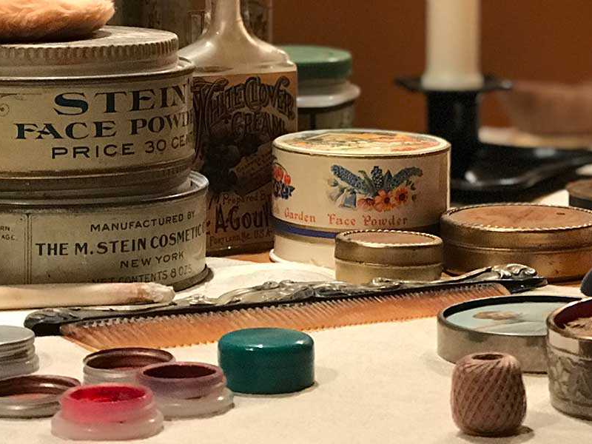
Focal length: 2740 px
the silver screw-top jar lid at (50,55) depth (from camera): 88.4 cm
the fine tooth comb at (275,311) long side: 17.0 cm
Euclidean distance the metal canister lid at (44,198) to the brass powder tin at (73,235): 1.5 cm
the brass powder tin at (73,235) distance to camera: 89.8 cm
